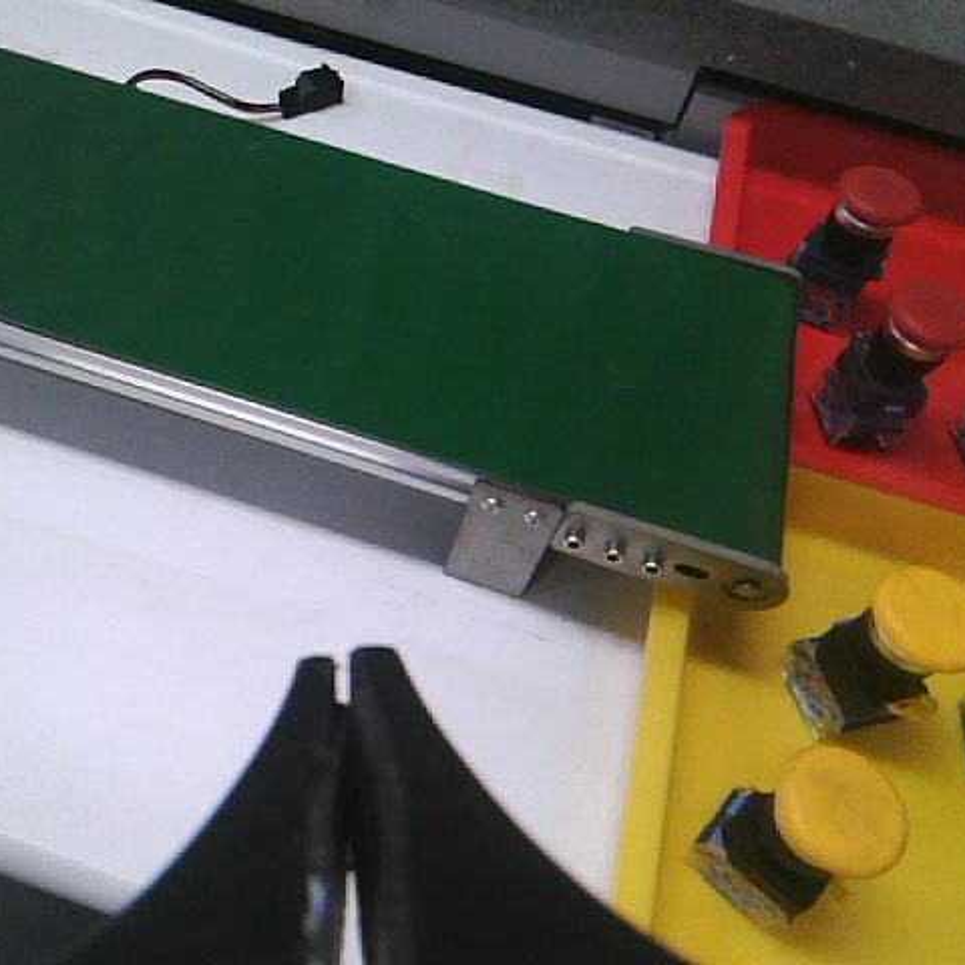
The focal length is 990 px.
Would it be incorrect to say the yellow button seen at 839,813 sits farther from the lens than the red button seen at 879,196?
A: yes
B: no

A: yes

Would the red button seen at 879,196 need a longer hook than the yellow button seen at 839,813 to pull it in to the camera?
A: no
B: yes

B: yes

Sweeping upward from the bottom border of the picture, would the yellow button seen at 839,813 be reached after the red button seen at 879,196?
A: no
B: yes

A: no

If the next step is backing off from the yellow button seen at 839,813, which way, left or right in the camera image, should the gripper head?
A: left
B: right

A: left

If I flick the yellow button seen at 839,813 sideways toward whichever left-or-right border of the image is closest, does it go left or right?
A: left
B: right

B: right

